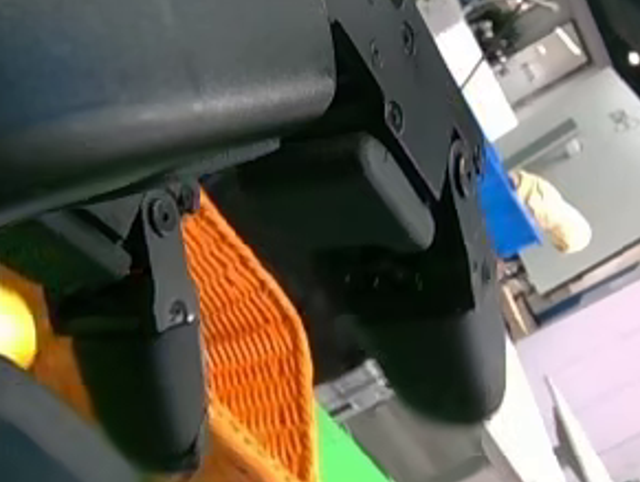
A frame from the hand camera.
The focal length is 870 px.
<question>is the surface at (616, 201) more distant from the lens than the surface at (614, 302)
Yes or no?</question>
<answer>no</answer>
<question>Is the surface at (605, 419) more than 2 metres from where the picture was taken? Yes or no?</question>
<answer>yes</answer>
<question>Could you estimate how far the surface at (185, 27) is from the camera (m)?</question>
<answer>0.09 metres</answer>
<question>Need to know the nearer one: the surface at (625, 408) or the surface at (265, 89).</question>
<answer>the surface at (265, 89)</answer>
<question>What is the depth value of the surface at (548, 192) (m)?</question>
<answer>1.34 metres</answer>
